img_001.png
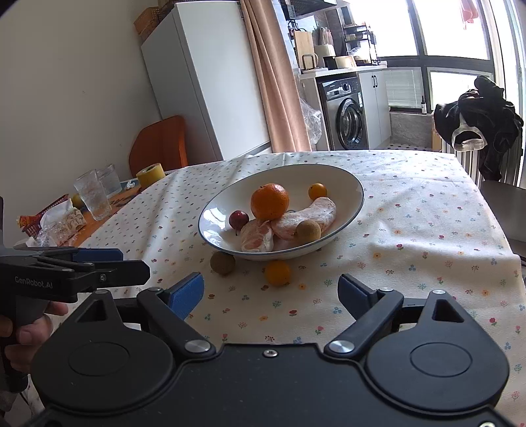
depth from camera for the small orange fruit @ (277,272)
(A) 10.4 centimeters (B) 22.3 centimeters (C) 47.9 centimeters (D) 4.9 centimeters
(B) 22.3 centimeters
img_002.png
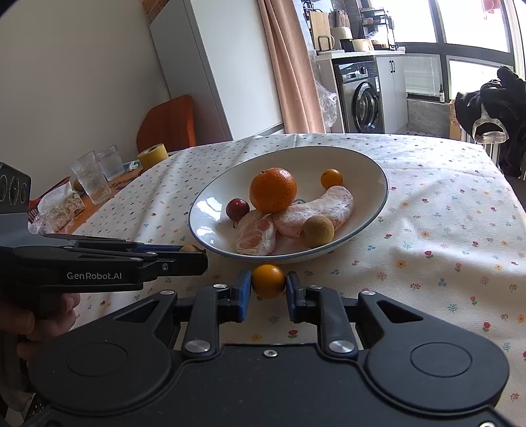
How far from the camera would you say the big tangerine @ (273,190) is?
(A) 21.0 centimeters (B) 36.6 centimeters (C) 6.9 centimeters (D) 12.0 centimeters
(A) 21.0 centimeters
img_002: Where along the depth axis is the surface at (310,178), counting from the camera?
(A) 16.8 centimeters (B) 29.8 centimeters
(B) 29.8 centimeters
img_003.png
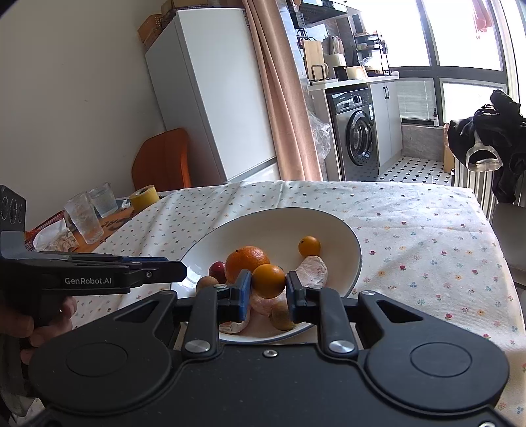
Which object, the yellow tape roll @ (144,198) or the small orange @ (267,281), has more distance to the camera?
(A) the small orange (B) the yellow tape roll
(B) the yellow tape roll
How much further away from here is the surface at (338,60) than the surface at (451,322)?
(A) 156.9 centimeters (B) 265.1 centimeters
(A) 156.9 centimeters
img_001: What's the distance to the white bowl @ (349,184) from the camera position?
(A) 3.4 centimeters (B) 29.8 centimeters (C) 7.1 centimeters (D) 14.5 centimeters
(B) 29.8 centimeters
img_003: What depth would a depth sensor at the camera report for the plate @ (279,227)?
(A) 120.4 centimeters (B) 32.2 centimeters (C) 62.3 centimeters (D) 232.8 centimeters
(B) 32.2 centimeters
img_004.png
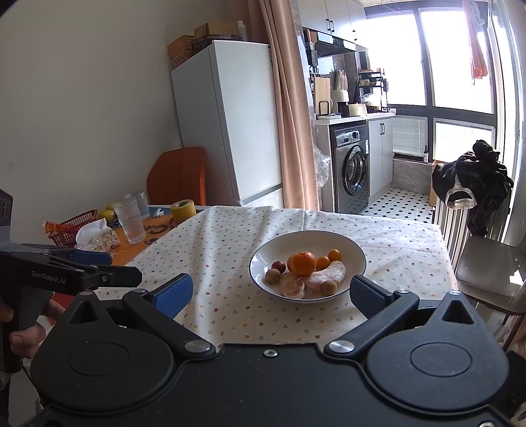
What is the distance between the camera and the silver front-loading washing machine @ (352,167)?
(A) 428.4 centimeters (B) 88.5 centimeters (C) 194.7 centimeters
(C) 194.7 centimeters
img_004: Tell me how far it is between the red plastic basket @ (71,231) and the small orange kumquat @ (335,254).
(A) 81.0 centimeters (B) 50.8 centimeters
(A) 81.0 centimeters
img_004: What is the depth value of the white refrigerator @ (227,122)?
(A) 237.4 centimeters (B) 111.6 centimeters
(B) 111.6 centimeters
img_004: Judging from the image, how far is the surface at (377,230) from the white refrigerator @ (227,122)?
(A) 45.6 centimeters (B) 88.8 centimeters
(B) 88.8 centimeters
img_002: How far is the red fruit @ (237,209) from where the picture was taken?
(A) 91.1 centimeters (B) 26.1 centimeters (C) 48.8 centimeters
(B) 26.1 centimeters
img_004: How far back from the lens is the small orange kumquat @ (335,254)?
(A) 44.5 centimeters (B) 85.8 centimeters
(A) 44.5 centimeters
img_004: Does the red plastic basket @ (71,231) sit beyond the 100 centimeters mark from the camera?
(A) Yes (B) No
(B) No
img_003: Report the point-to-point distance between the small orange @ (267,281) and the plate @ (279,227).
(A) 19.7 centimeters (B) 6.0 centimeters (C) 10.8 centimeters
(A) 19.7 centimeters
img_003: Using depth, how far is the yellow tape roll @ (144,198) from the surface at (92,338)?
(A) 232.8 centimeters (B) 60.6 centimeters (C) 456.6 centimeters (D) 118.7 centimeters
(B) 60.6 centimeters
